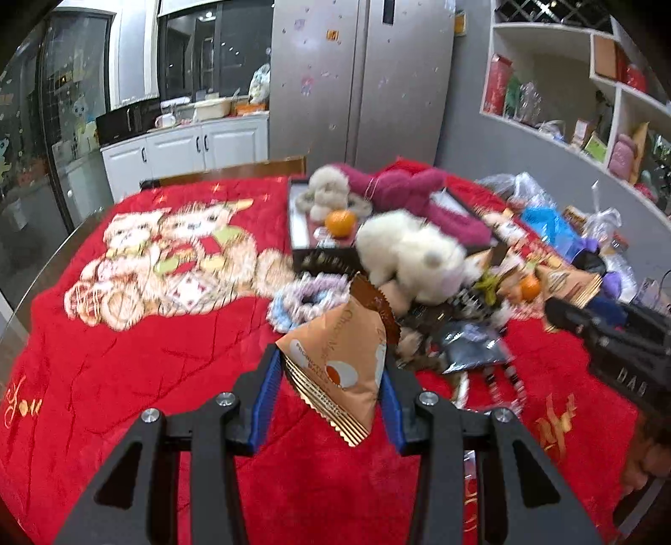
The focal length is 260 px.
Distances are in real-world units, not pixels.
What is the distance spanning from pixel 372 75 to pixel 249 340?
129.5 cm

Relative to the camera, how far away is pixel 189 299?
24.8 centimetres

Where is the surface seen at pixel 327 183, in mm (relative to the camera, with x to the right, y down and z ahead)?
(-10, -125, 350)

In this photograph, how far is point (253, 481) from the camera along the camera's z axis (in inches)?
5.01

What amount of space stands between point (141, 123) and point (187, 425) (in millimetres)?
2037

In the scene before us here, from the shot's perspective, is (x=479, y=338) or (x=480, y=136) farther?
(x=480, y=136)

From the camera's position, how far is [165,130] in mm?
1279

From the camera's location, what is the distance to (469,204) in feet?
1.61

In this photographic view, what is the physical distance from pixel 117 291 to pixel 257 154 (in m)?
1.55

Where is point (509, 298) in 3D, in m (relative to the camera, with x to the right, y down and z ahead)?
(0.222, 0.031, 0.276)

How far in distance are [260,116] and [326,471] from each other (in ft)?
5.73

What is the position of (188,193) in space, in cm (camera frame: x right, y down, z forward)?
(-29.9, -16.5, 45.4)

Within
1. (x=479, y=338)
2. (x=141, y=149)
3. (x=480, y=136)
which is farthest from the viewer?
(x=141, y=149)

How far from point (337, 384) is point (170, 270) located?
0.945 ft

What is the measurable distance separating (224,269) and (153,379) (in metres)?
0.15

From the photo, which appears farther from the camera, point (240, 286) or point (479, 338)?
point (240, 286)

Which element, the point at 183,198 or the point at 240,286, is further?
the point at 183,198

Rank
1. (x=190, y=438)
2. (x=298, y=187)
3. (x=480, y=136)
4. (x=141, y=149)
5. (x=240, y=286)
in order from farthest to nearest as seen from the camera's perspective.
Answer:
(x=141, y=149), (x=480, y=136), (x=298, y=187), (x=240, y=286), (x=190, y=438)

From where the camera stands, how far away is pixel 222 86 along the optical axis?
1524 millimetres

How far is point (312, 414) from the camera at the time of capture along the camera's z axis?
174 mm

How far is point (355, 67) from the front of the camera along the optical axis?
3.112ft

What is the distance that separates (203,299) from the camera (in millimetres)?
251

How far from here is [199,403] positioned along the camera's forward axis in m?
0.17
